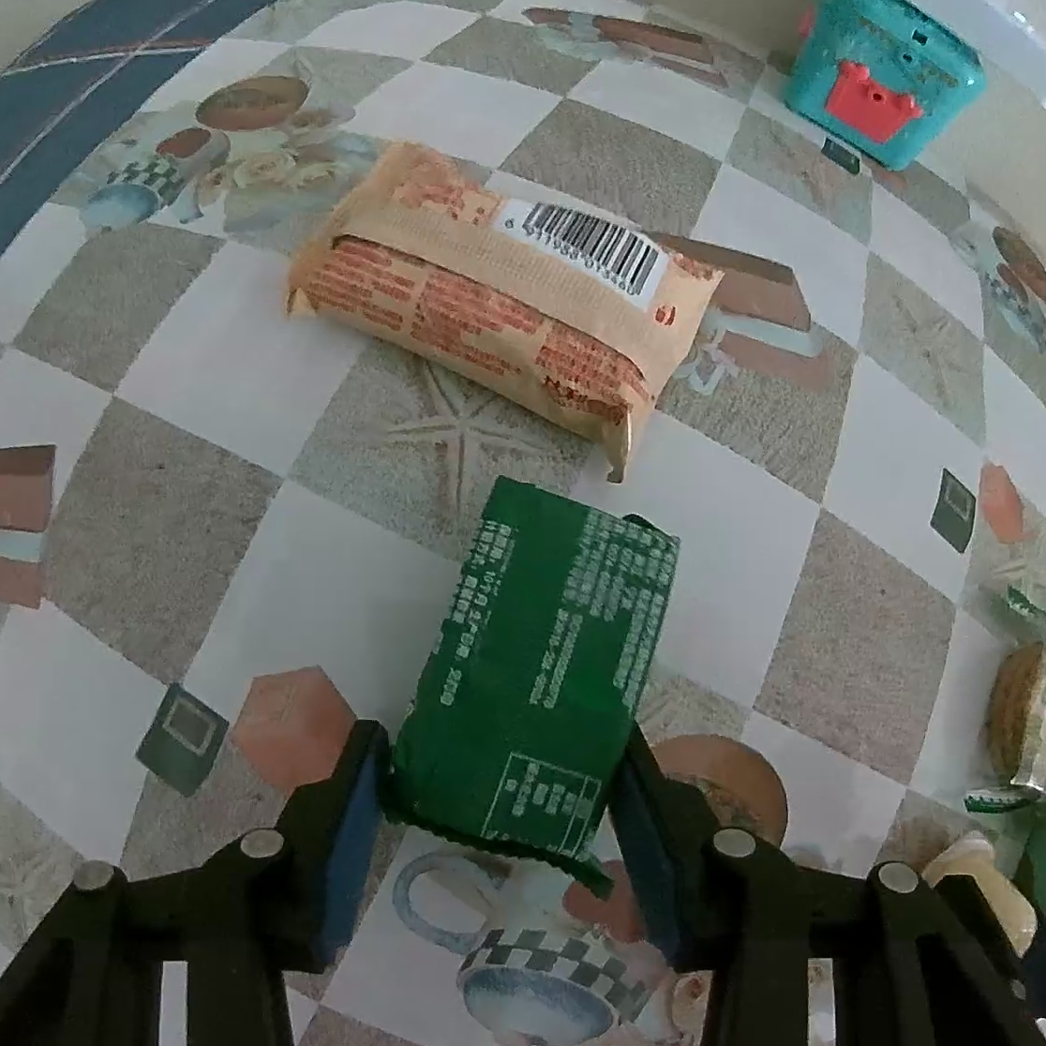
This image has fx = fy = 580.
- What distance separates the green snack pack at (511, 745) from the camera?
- 108 millimeters.
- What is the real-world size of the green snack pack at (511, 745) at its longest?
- 73 millimeters.
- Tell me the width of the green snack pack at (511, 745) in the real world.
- 42 millimeters.
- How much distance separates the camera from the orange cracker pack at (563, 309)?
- 117 millimeters.
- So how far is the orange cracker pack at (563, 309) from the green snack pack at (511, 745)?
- 93 millimeters.
